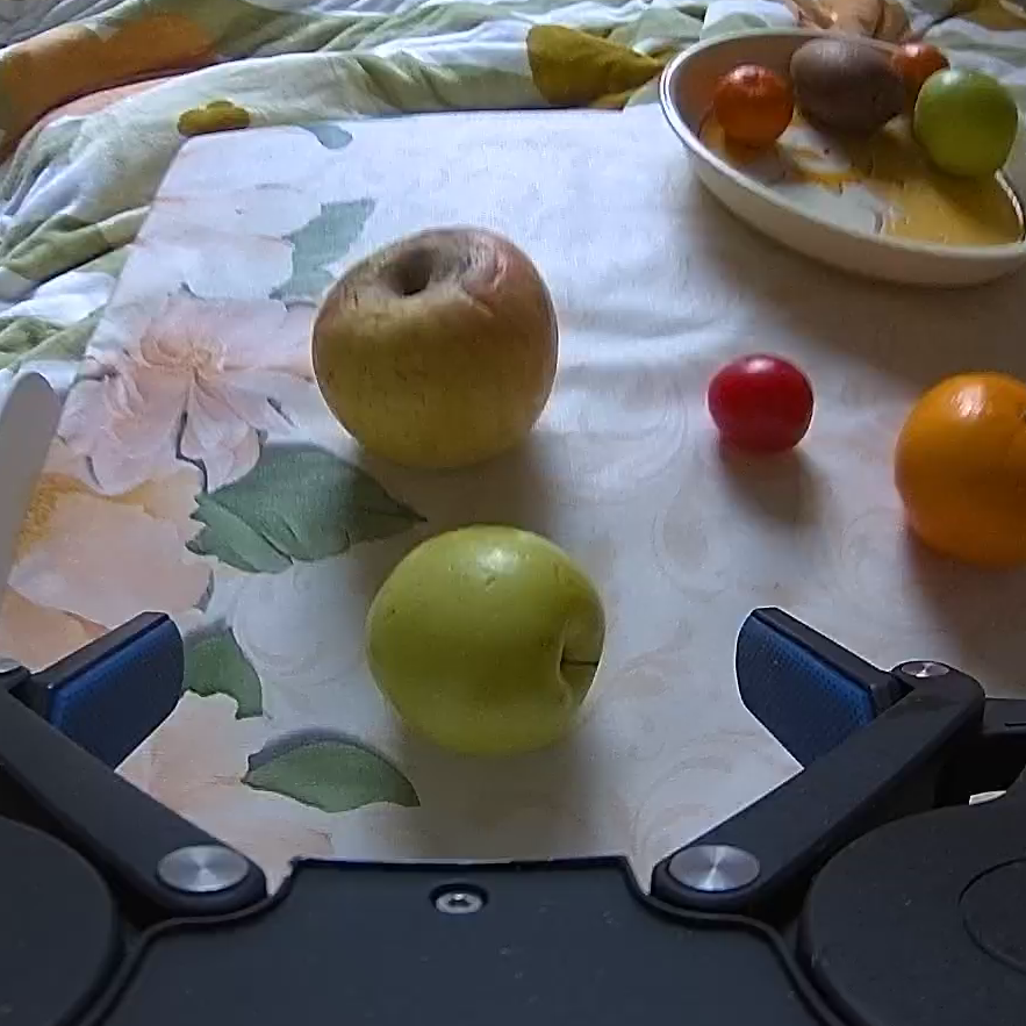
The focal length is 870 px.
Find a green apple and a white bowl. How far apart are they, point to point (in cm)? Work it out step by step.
Green apple: pixel (487, 630), depth ≈ 17.7 cm
White bowl: pixel (841, 237), depth ≈ 28.0 cm
Offset across the image ≈ 16.9 cm
Depth offset = 28.0 − 17.7 = 10.3 cm
Total distance = √(offset across the image² + depth offset²) = √(16.9² + 10.3²) = 19.8 cm
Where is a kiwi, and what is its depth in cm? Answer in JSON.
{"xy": [848, 85], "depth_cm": 35.1}
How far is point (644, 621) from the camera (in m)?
0.223
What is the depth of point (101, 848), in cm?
6.2
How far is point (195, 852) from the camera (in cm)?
6.3
